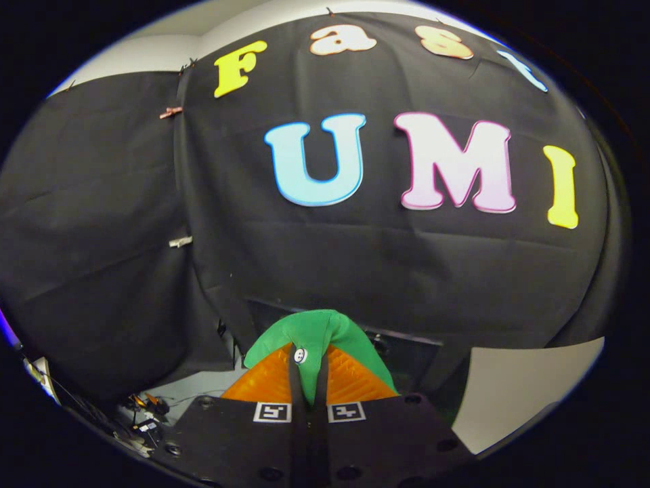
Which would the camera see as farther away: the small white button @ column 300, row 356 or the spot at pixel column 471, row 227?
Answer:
the spot at pixel column 471, row 227
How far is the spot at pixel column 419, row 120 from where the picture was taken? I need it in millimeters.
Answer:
~479 millimeters
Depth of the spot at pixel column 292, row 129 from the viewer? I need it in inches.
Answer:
~24 inches
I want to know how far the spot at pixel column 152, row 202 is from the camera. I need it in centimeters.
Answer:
~73 centimeters
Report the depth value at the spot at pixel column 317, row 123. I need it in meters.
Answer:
~0.58 meters
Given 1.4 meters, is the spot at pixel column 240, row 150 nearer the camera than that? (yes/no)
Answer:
yes
